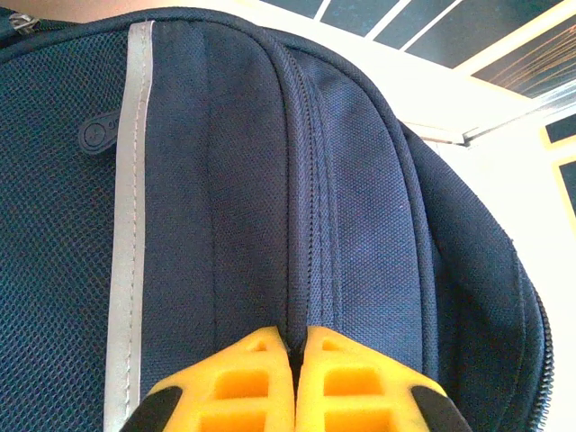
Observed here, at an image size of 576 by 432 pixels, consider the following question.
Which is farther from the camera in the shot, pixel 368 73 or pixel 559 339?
pixel 559 339

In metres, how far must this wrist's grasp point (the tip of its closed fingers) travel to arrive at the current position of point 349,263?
0.032

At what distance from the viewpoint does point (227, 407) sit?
0.058 m

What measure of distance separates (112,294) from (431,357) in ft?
0.345

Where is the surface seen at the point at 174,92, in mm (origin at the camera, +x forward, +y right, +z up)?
(121, -38, 43)

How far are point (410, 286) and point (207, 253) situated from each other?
0.223 ft

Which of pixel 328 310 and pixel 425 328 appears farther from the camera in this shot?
pixel 425 328

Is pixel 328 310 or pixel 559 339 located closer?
pixel 328 310

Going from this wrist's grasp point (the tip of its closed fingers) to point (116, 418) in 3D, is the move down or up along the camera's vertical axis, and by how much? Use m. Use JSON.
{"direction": "down", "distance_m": 0.023}

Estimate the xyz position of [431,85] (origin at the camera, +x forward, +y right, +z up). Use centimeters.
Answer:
(49.0, 20.1, 18.3)

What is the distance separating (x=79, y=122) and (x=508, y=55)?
1.721 feet

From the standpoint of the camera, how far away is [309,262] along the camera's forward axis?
0.294 feet

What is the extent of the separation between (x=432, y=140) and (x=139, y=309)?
0.619 meters

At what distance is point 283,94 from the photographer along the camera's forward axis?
103 mm

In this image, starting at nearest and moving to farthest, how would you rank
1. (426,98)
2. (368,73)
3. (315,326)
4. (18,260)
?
(315,326) < (18,260) < (368,73) < (426,98)

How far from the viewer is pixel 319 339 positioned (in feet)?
0.271

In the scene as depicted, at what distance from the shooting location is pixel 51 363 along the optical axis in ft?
0.338

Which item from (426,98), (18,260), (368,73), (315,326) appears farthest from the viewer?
(426,98)

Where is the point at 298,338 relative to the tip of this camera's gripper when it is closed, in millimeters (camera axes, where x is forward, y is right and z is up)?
(-11, 1, 6)

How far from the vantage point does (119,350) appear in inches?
4.00

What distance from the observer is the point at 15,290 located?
0.355 ft

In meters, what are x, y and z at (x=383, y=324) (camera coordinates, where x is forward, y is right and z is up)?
(0.112, 0.031, -0.034)

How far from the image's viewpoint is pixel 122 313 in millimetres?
104

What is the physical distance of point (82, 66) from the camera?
127mm

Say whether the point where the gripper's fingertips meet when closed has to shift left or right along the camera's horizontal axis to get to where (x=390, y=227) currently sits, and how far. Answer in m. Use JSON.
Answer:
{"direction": "right", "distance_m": 0.034}

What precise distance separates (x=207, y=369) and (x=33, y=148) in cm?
10.3
